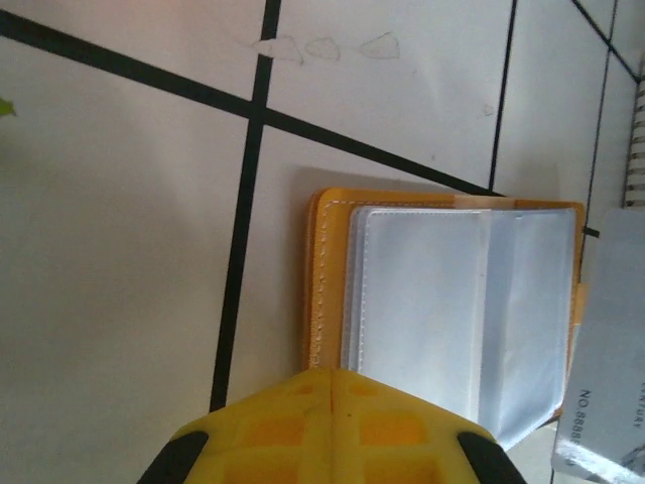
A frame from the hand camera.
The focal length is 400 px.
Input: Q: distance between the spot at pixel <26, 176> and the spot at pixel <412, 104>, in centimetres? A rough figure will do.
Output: 10 cm
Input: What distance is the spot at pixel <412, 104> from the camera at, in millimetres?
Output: 119 mm
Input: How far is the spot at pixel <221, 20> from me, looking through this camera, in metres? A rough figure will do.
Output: 0.08 m
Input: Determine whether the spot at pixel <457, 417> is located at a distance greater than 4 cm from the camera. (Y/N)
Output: Y
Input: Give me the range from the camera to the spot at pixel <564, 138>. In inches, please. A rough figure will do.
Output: 7 in
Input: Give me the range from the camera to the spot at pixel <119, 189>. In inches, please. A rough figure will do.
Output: 3 in
